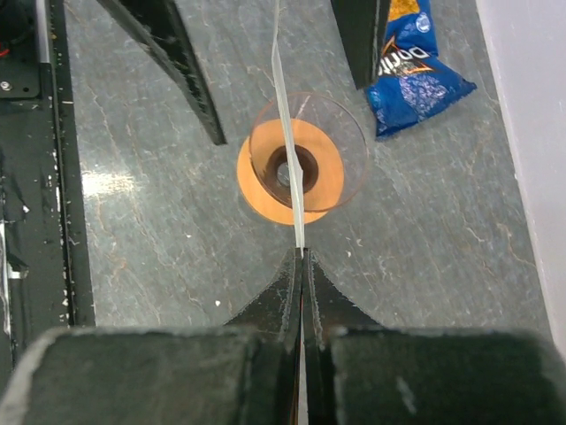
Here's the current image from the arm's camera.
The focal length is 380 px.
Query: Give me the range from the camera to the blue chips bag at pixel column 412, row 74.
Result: About 60.1 centimetres
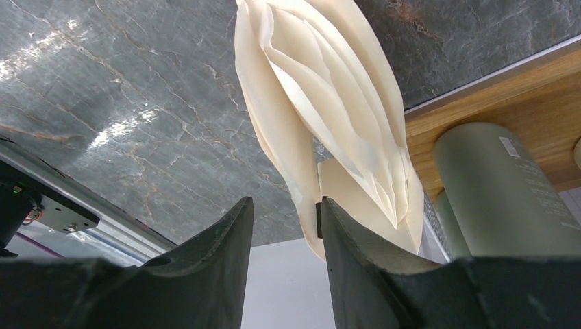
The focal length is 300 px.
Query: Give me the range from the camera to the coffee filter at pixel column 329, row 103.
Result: About 14.3 centimetres
